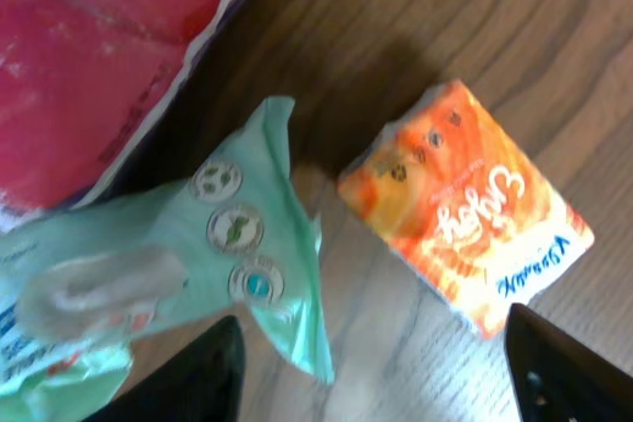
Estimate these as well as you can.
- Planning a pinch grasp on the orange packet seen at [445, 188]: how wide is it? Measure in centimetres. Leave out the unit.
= 4.9
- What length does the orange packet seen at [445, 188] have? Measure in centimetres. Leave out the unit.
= 7.5
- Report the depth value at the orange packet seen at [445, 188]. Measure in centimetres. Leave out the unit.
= 12.0
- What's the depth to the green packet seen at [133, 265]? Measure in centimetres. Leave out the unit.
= 10.5
